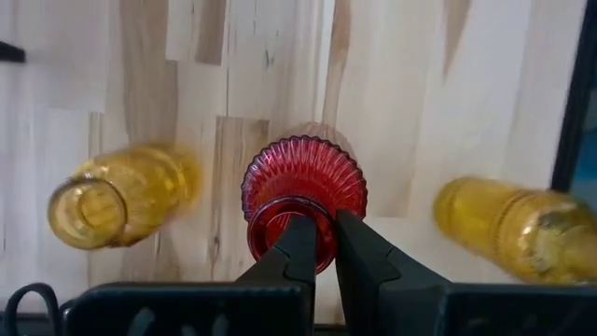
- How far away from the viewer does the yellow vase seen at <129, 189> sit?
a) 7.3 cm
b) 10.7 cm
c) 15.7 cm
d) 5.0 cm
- c
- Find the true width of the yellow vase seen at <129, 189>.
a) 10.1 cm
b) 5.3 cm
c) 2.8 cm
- b
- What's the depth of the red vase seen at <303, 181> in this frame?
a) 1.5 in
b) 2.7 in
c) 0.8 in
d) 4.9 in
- d
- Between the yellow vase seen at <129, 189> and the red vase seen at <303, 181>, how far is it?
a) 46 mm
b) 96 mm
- b
